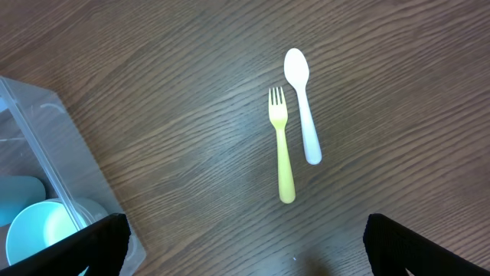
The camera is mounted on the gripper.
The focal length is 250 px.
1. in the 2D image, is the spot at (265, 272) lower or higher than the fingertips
lower
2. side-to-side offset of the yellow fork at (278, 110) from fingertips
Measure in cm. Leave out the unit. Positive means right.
4.8
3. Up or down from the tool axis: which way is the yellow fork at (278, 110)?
down
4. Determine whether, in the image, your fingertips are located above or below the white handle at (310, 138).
below
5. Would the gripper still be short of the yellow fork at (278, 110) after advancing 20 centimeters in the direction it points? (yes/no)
yes
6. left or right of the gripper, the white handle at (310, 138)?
right
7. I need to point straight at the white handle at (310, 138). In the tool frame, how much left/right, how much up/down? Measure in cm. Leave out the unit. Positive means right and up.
(9.2, -7.3)
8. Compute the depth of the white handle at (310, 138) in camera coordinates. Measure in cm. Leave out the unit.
34.3
